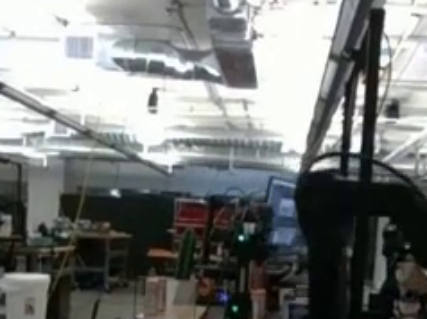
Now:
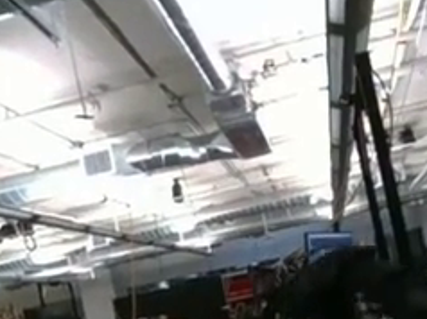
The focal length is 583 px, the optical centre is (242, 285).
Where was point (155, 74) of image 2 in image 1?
out of view
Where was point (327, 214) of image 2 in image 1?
[294, 165]
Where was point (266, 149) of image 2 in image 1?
[253, 84]
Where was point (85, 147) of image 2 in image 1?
[69, 27]
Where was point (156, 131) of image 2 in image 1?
[148, 32]
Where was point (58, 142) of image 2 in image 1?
[42, 13]
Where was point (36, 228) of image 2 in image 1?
out of view
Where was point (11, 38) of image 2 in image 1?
out of view
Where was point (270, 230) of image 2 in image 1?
[234, 166]
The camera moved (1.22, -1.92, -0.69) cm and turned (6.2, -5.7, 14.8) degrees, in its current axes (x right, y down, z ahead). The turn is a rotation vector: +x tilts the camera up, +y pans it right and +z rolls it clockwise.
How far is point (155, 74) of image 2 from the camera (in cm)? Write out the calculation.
Match in image 1: out of view, so can't triangulate
Estimated depth: about 437.4 cm
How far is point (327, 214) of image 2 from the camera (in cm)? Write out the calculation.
Match in image 1: (294, 165)
Lens distortion: small
Corrected for the turn = (294, 165) rotated by (-6.2, 5.7, -14.8) degrees = (327, 211)
Parallax in y = 211 - 214 = -3 px, too small to triangulate
Estimated depth: about 558.9 cm
